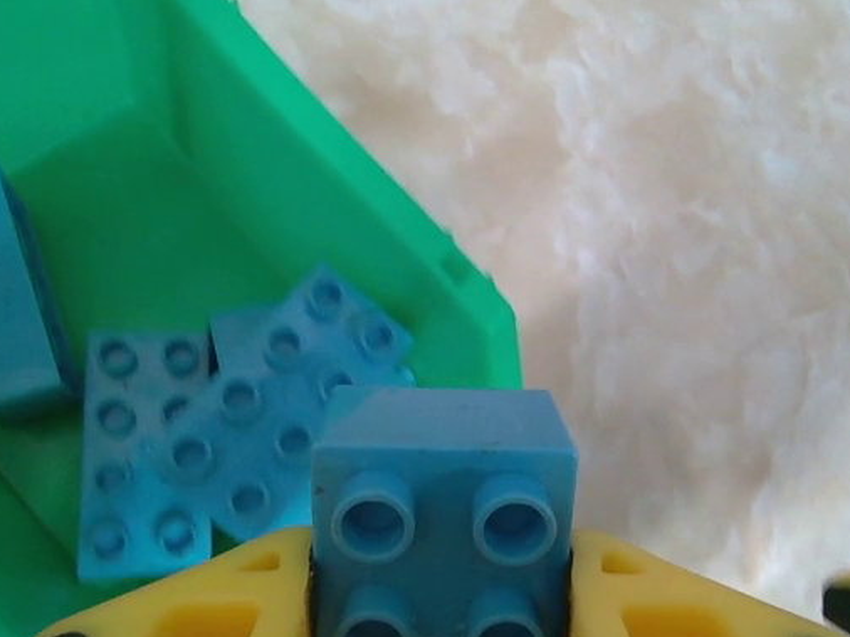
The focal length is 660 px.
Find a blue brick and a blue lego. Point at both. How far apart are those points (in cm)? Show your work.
Blue brick: at (442, 486), depth ≈ 7.7 cm
Blue lego: at (2, 326), depth ≈ 15.9 cm
Difference in the image plane ≈ 10.8 cm
Depth difference = 15.9 − 7.7 = 8.2 cm
Total distance = √(difference in the image plane² + depth difference²) = √(10.8² + 8.2²) = 13.6 cm
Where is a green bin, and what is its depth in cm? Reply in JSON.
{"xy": [185, 180], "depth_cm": 21.3}
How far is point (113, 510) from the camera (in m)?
0.166
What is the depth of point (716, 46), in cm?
30.6
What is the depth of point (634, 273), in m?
0.260
